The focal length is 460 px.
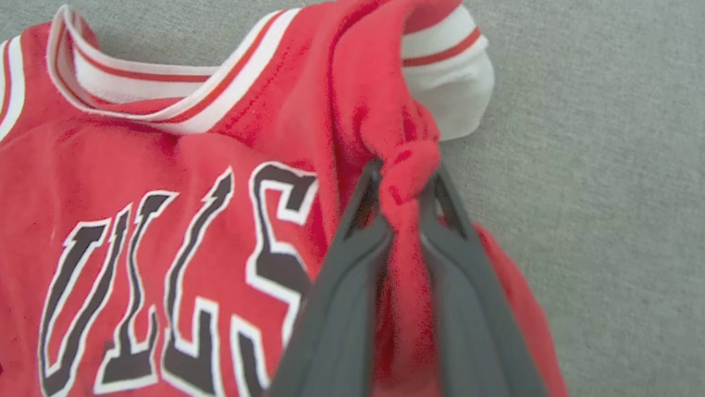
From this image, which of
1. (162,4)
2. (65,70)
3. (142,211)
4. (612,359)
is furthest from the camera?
(162,4)

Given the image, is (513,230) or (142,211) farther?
(513,230)

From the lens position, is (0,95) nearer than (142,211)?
No

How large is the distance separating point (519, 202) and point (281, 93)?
0.12 m

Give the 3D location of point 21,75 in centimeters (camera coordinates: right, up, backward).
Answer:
(-16.8, 6.3, -23.6)

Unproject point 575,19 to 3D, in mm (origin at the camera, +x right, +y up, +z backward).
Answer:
(130, 104, -242)

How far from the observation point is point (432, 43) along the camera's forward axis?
141 millimetres

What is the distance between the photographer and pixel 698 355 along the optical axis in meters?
0.19

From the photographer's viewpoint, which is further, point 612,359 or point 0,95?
point 0,95

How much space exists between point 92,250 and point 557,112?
217mm

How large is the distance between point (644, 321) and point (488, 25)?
0.17 m

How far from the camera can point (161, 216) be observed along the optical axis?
0.533 ft

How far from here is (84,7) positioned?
27.2 centimetres

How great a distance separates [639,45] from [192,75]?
24.4cm

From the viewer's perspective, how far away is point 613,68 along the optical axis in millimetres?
230

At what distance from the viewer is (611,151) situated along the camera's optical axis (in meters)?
0.22

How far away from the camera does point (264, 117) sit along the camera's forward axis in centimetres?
17.7

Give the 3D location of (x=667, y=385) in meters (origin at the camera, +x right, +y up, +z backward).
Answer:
(0.135, -0.081, -0.188)

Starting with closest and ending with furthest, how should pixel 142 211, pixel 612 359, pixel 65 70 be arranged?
pixel 142 211, pixel 612 359, pixel 65 70

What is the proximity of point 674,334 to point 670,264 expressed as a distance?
1.22 inches

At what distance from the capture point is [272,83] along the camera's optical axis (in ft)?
0.57

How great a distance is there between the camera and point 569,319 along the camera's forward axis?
0.20 m

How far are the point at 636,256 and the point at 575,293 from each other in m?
0.04
